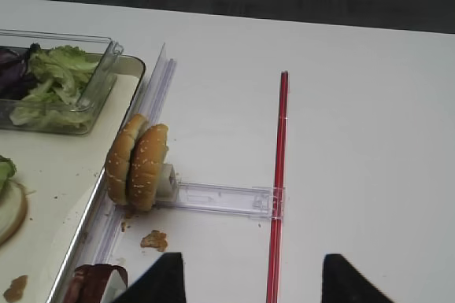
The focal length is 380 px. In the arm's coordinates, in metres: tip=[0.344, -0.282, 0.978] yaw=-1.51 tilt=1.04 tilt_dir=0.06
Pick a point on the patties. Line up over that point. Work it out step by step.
Patties: pixel (83, 295)
Spot straight below the gripper: below the image
Offset right in the image ≈ -0.124 m
Offset up in the image ≈ 0.052 m
Image right, in the arm's axes = (cos(yaw), sin(yaw)) = (cos(-1.51), sin(-1.51)) = (0.061, -0.998)
Image up, in the arm's axes = (-sin(yaw), cos(yaw)) = (0.998, 0.061)
Move = offset right · image right + offset up · image up = -0.124 · (0.061, -0.998) + 0.052 · (0.998, 0.061) = (0.044, 0.127) m
Goal = tip + move = (0.344, -0.282) + (0.044, 0.127) = (0.388, -0.155) m
Length of the move = √(0.044² + 0.127²) = 0.134 m
Lined up before the move (within 0.02 m)? 0.134 ≥ 0.02, so no
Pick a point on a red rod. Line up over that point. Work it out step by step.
Red rod: pixel (278, 201)
Spot straight below the gripper: below the image
Offset right in the image ≈ 0.031 m
Offset up in the image ≈ 0.178 m
Image right, in the arm's axes = (cos(yaw), sin(yaw)) = (cos(-1.51), sin(-1.51)) = (0.061, -0.998)
Image up, in the arm's axes = (-sin(yaw), cos(yaw)) = (0.998, 0.061)
Move = offset right · image right + offset up · image up = 0.031 · (0.061, -0.998) + 0.178 · (0.998, 0.061) = (0.180, -0.020) m
Goal = tip + move = (0.344, -0.282) + (0.180, -0.020) = (0.524, -0.302) m
Length of the move = √(0.180² + (-0.020)²) = 0.181 m
Lined up before the move (within 0.02 m)? 0.181 ≥ 0.02, so no
